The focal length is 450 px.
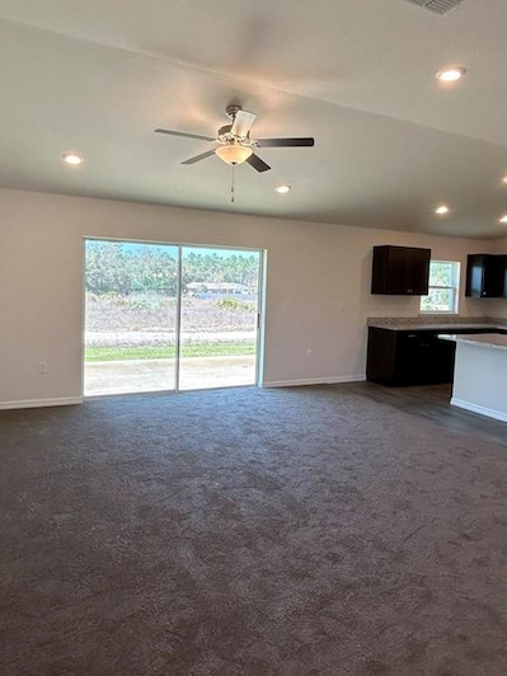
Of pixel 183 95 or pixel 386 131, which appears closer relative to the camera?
pixel 183 95

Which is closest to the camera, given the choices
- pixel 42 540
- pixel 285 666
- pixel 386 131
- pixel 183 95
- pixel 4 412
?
pixel 285 666

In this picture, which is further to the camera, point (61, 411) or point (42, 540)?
point (61, 411)

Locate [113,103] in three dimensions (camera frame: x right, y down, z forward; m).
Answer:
(-1.04, -1.76, 3.26)

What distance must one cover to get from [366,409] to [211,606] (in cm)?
376

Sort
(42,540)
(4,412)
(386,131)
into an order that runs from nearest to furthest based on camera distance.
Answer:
(42,540), (386,131), (4,412)

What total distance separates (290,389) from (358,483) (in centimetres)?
303

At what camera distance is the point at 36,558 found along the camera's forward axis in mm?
2467

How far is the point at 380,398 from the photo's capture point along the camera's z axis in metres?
6.14

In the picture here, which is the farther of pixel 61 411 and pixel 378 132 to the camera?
pixel 61 411

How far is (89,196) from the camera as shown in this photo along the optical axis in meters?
5.19

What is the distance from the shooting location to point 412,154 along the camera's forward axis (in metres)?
4.42

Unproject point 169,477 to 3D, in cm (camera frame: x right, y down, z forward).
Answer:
(-64, 105, 351)

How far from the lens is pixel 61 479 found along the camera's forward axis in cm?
341

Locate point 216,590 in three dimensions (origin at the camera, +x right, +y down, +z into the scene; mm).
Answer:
(-178, 1210, 2255)

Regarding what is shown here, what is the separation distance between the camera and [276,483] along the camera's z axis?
11.3 feet

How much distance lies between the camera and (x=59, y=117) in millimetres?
3452

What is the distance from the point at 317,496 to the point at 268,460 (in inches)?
27.7

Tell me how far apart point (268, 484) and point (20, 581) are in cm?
170

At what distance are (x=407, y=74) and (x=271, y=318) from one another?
3.96 meters

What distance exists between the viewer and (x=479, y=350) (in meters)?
5.56

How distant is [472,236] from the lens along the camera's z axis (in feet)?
25.6

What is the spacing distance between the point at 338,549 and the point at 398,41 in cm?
293
